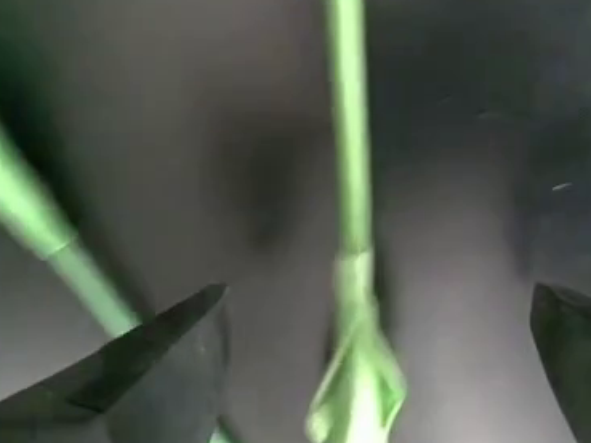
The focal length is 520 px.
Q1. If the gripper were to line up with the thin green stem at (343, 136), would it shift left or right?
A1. Left

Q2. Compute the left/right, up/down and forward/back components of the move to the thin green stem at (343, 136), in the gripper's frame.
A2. 1.1 cm to the left, 3.2 cm up, 1.6 cm forward

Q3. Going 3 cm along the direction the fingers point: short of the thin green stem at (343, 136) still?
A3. No

